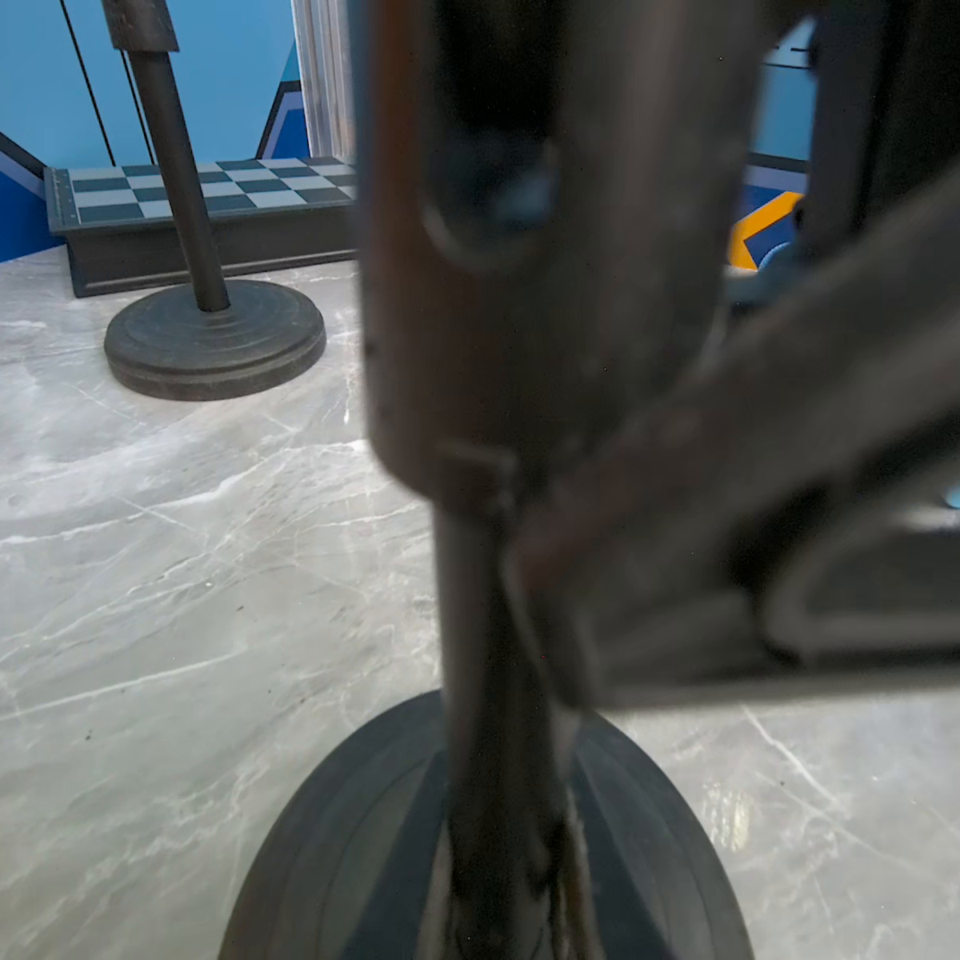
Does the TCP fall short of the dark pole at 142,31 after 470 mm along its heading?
No.
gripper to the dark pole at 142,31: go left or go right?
left
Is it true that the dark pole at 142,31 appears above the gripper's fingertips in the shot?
Yes.
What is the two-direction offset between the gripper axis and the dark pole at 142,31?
Left: 153 mm; up: 141 mm.
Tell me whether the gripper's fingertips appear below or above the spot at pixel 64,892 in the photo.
Above.
